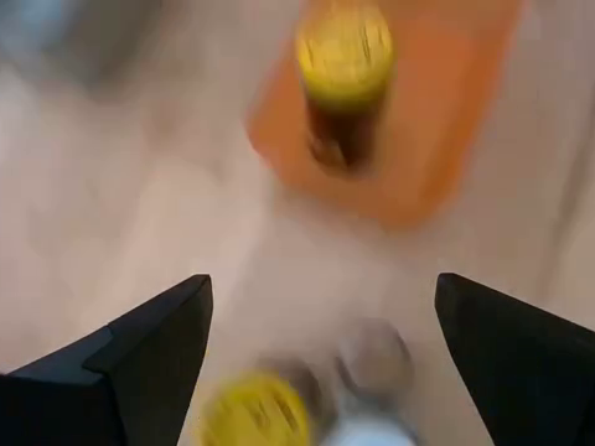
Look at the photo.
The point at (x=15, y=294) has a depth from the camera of 29.0 cm.
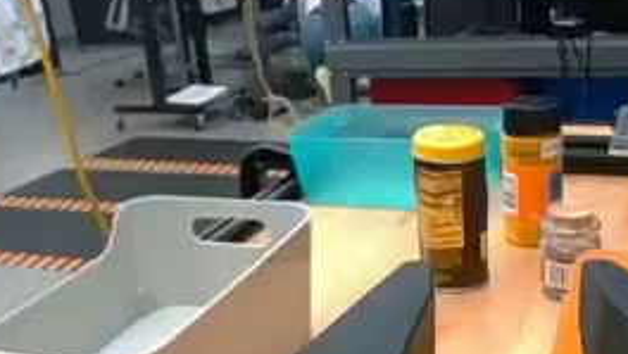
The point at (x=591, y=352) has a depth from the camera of 9.4 cm.
